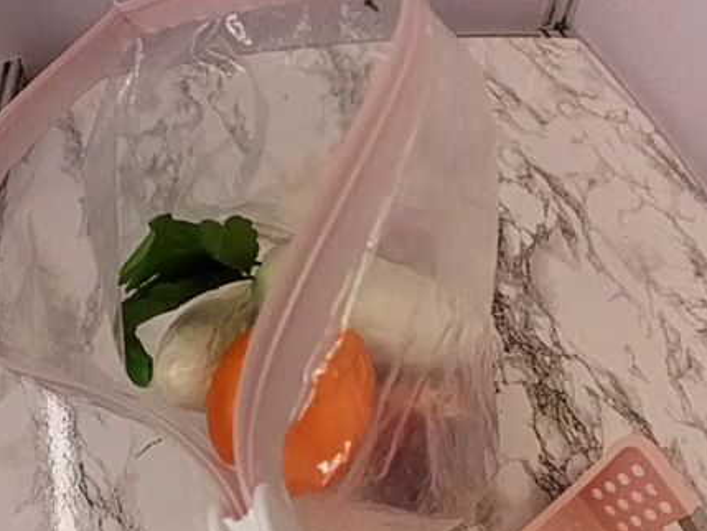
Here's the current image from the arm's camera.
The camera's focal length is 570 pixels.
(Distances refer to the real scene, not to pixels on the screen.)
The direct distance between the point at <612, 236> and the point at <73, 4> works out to 610 millimetres.
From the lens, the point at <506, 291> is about 443 millimetres away.
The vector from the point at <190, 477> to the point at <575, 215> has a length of 396 millimetres.
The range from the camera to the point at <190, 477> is 332 millimetres.
